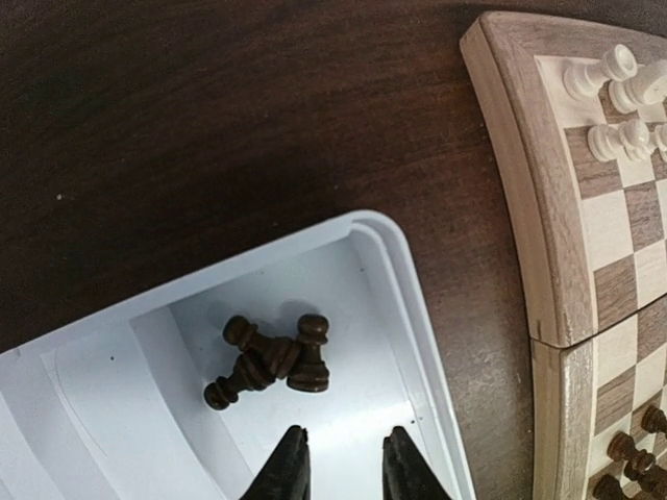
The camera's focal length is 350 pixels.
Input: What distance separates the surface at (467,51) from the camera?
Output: The depth is 129 mm.
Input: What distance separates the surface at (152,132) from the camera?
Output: The depth is 124 mm.
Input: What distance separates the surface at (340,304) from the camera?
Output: The depth is 133 mm.
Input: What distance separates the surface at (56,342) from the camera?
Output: The depth is 85 mm.
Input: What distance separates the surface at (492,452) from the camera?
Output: The depth is 150 mm.
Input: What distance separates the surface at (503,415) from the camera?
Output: The depth is 149 mm.
